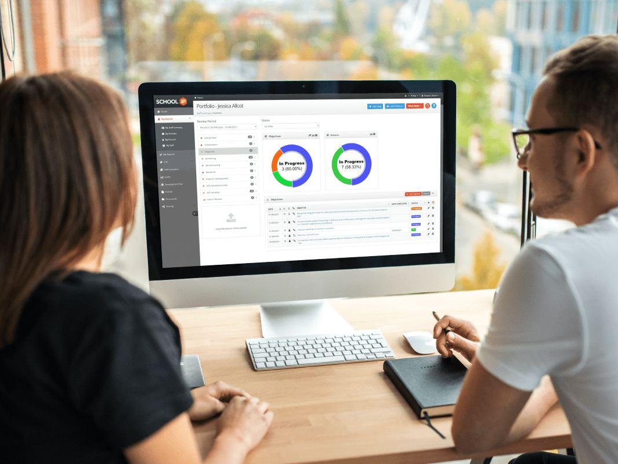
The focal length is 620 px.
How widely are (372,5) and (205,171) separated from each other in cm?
173

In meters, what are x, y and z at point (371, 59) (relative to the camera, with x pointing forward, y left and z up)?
(2.72, -0.27, 0.75)

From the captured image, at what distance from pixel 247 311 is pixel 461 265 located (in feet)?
5.07

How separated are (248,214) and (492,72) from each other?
6.33 ft

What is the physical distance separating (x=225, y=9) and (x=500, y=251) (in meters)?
1.64

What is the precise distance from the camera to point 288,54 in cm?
262

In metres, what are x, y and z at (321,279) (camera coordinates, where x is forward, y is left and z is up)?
(1.38, -0.03, -0.10)

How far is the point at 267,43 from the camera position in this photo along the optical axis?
261 cm

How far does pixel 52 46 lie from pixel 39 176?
6.39 feet

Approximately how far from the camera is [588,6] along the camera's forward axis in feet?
8.57

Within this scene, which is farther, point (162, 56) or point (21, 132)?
point (162, 56)

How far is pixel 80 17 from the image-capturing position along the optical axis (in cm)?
249

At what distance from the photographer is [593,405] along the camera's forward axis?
0.87 meters

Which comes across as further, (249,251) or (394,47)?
(394,47)

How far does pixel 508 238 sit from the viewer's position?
2941 mm

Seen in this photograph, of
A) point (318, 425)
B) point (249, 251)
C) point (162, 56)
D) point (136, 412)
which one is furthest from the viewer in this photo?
point (162, 56)

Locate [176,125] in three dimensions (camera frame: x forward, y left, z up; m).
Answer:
(1.27, 0.27, 0.22)

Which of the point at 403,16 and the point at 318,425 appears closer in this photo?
the point at 318,425

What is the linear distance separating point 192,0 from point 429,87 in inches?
60.4

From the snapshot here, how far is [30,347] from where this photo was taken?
2.39 ft

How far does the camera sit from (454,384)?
111 cm

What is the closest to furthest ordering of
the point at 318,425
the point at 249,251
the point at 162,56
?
the point at 318,425 < the point at 249,251 < the point at 162,56

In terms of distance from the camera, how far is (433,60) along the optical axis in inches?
109
